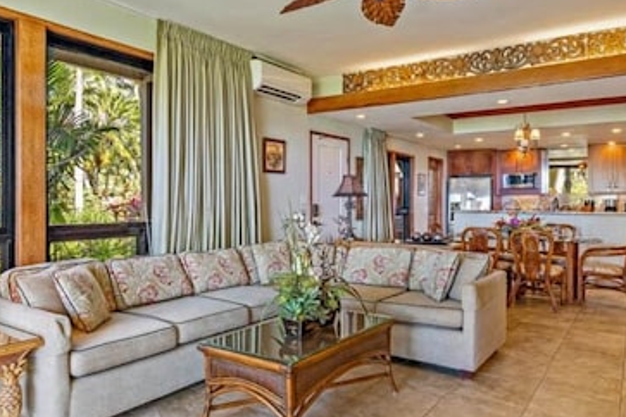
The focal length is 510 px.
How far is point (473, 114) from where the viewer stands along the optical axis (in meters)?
7.76

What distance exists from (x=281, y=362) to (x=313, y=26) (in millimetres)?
3295

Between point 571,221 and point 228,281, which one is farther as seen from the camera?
point 571,221

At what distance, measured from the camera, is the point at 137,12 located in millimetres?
4305

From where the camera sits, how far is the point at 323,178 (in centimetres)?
683

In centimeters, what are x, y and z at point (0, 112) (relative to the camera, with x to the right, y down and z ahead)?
(-210, -63, 345)

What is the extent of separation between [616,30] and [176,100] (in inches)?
152

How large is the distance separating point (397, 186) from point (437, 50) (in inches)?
147

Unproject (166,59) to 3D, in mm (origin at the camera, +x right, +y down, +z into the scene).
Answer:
(-1255, -1249, 4462)

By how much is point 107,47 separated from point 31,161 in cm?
117

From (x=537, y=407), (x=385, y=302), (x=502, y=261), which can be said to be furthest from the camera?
(x=502, y=261)

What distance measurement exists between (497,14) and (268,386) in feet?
11.8

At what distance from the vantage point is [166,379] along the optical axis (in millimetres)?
2975

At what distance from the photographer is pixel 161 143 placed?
171 inches

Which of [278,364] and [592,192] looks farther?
[592,192]

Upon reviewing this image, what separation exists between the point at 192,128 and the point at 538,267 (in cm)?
401

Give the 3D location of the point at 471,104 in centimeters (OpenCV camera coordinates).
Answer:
(178, -115, 595)

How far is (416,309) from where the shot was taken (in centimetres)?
370

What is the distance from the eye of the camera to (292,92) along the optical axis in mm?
5832

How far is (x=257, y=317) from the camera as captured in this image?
3724mm

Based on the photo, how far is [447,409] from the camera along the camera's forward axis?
2.93m

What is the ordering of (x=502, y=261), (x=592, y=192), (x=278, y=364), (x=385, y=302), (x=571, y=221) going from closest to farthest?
(x=278, y=364) < (x=385, y=302) < (x=502, y=261) < (x=571, y=221) < (x=592, y=192)

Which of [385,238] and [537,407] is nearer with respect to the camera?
[537,407]
